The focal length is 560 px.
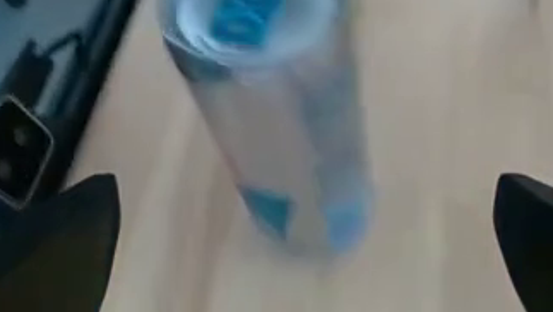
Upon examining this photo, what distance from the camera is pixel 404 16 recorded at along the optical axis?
0.301 m

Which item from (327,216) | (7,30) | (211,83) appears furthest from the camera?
(7,30)

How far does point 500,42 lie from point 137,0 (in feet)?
0.719

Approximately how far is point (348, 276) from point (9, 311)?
18.3 cm

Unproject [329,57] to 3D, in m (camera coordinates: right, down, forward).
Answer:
(0.014, -0.026, 0.143)

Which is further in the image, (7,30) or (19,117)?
(7,30)

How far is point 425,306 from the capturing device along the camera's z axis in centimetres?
22.7

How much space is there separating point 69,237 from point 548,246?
0.250 ft

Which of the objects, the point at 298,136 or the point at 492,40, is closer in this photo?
the point at 298,136

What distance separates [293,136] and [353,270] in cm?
9.9

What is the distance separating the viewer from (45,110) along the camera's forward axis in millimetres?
302

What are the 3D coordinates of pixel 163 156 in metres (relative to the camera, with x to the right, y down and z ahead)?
(-0.058, 0.000, 0.286)

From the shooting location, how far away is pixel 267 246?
0.251 meters

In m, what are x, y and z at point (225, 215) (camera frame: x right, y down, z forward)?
(-0.024, 0.027, 0.263)

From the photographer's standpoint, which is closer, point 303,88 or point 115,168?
point 303,88

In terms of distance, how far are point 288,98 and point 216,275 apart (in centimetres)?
12.7

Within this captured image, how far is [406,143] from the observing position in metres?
0.263

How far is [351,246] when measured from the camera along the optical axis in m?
0.244

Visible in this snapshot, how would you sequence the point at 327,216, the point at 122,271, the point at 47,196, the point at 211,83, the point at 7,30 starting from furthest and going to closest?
1. the point at 7,30
2. the point at 47,196
3. the point at 122,271
4. the point at 327,216
5. the point at 211,83

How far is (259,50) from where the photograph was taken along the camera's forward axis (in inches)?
5.36

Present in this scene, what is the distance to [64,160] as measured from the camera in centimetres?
29.2

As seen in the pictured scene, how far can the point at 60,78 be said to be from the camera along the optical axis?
31.6 centimetres

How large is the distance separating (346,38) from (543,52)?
0.557 feet
